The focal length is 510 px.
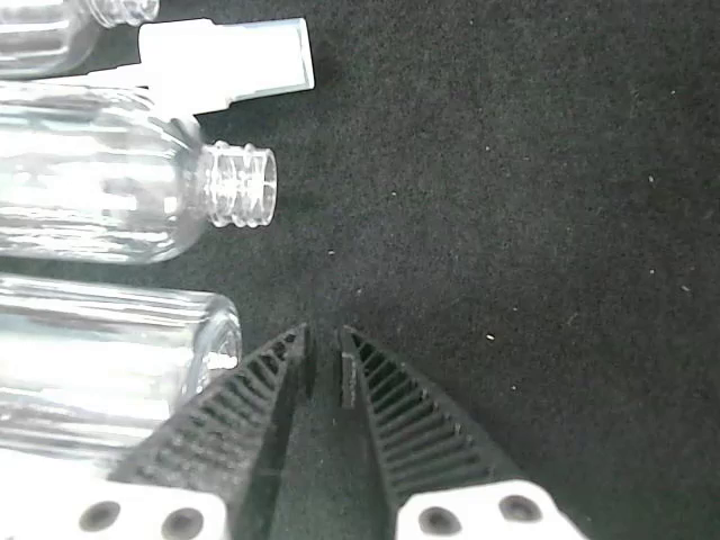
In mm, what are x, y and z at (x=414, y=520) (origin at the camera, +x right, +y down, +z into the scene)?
(8, 35, 70)

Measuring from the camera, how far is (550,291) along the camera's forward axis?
0.446 ft

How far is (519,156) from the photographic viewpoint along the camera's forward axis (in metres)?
0.140

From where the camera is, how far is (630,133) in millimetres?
138

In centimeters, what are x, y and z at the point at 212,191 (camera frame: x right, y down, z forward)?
(-3.3, -1.7, 11.8)

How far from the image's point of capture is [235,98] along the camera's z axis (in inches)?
5.24

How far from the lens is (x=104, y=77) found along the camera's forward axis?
5.14 inches

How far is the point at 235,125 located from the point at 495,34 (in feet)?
0.253

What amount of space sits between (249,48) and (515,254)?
0.087 meters

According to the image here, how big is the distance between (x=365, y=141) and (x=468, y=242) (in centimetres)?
4.0

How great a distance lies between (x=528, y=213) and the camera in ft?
0.453

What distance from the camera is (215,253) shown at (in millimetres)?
143

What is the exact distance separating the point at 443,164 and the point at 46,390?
11.1 cm

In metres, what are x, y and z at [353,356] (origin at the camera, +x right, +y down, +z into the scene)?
(0.000, 0.021, 0.115)

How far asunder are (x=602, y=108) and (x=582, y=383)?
74 mm

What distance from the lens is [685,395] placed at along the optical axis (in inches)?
5.17

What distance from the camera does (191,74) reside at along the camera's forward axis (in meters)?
0.126

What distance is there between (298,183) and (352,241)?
0.022 metres
